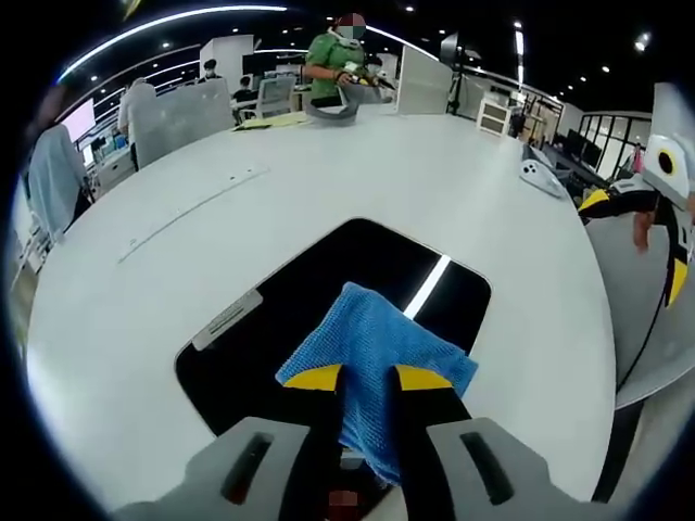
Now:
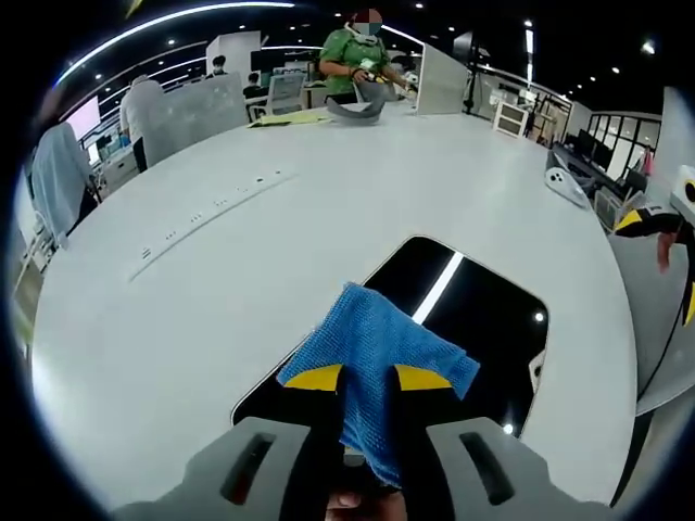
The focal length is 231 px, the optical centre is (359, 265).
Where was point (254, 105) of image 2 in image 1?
[245, 109]
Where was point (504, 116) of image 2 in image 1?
[487, 115]
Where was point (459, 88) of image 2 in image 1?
[443, 89]
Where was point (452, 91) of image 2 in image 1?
[435, 92]
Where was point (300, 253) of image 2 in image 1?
[257, 235]
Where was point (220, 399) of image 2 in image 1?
[177, 352]
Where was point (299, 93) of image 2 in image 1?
[288, 97]
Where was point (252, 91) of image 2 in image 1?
[243, 95]
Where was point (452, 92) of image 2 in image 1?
[435, 93]
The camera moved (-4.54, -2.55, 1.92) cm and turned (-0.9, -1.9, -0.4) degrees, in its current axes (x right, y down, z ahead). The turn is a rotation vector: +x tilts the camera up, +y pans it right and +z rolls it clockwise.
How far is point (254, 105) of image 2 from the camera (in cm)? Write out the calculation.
Same point in image 1: (245, 109)
Lens distortion: too large to triangulate
Depth by eye ≈ 218.9 cm
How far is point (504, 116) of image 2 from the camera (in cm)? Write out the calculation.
Same point in image 1: (487, 115)
Lens distortion: too large to triangulate
Depth by eye ≈ 87.0 cm
